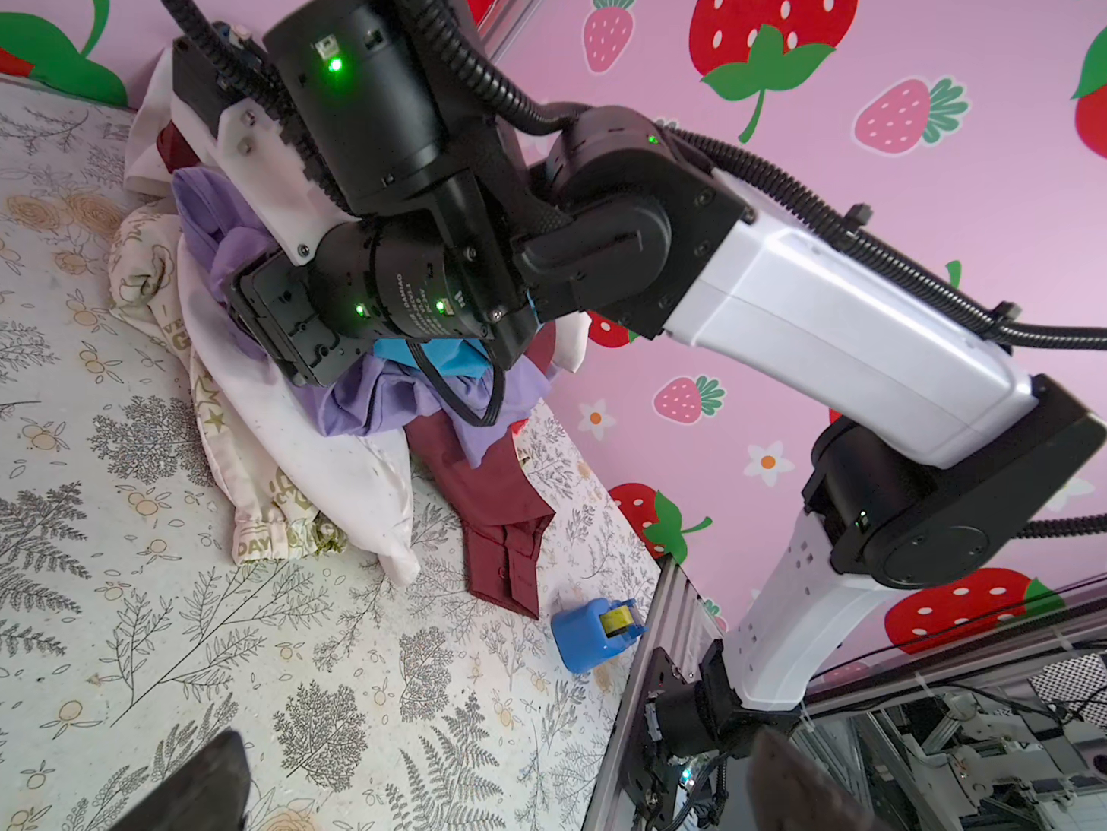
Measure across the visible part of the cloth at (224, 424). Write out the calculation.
True size: about 23.5 cm
Edge pixels: (121, 227), (294, 557)
Size in the image = sqrt((294 - 121)^2 + (557 - 227)^2) = 373 px
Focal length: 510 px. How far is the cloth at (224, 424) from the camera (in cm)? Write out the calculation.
Distance = focal length * true size / size in the image = 510 * 23.5 / 373 = 32.1 cm
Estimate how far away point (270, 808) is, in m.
0.277
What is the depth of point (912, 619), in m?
0.688
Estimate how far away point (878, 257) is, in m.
0.205
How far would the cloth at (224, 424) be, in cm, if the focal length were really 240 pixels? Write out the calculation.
Distance = focal length * true size / size in the image = 240 * 23.5 / 373 = 15.1 cm
